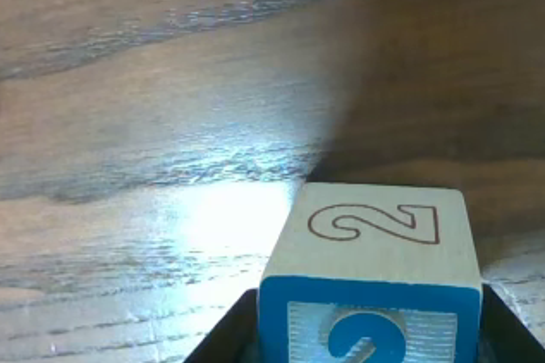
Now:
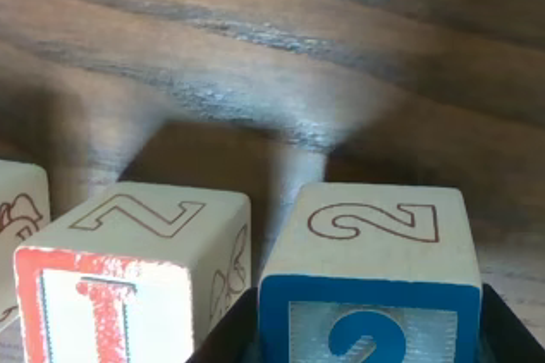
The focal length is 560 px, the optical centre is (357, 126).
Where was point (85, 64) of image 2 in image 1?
out of view
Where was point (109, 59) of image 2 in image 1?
out of view
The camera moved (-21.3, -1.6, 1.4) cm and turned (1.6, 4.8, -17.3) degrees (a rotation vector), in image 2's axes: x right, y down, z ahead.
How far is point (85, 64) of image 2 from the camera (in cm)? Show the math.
Same point in image 1: out of view, so can't triangulate
Depth by eye: about 11.0 cm
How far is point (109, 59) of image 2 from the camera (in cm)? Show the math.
Same point in image 1: out of view, so can't triangulate
Depth by eye: about 10.9 cm
